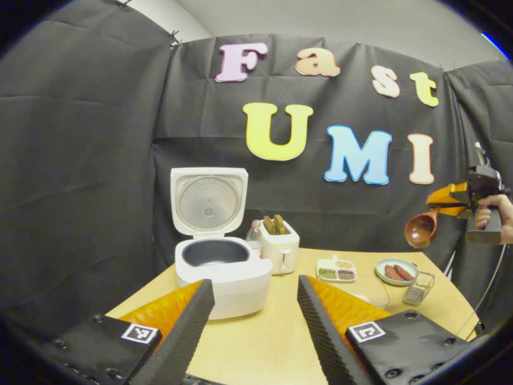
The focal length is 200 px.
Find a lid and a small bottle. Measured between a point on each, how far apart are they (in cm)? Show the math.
Lid: pixel (210, 189), depth ~ 65.2 cm
Small bottle: pixel (255, 235), depth ~ 72.4 cm
Offset across the image ~ 24.0 cm
Depth offset = 72.4 - 65.2 = 7.2 cm
Distance = sqrt(offset across the image**2 + depth offset**2) = sqrt(24.0**2 + 7.2**2) = 25.1 cm
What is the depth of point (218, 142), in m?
1.042
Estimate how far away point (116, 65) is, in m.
0.630
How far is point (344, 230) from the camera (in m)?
1.004
